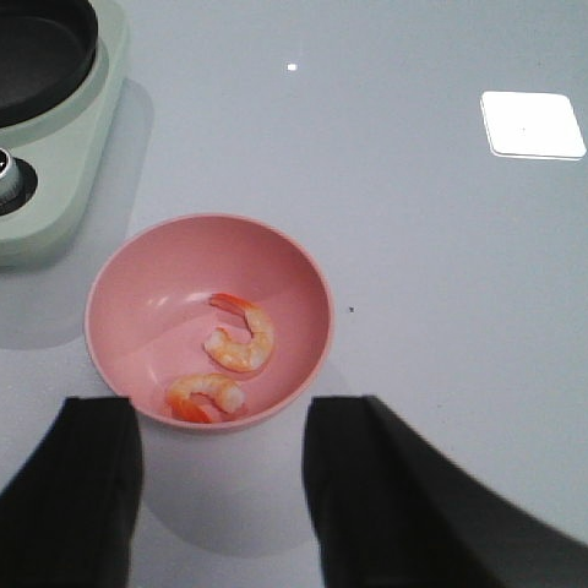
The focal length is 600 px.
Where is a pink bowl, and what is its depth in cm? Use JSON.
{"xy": [151, 317], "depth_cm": 36.5}
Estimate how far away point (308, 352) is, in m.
0.331
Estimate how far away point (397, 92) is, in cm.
50.5
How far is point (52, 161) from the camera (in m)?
0.395
